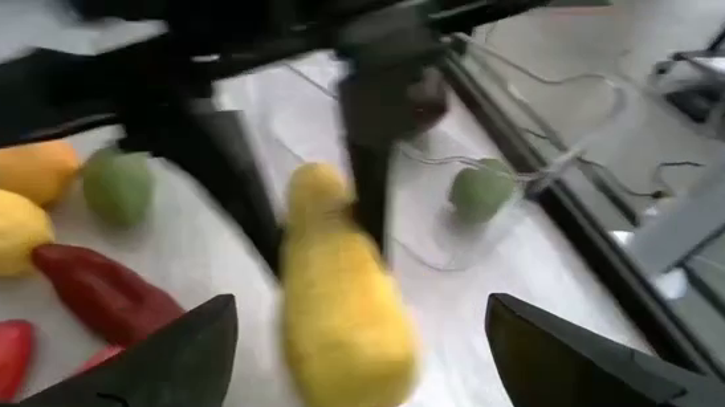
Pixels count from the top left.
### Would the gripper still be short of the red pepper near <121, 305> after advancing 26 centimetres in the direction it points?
No

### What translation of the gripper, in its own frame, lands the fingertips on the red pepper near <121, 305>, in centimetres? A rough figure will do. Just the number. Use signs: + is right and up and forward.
(-12, -6, 11)

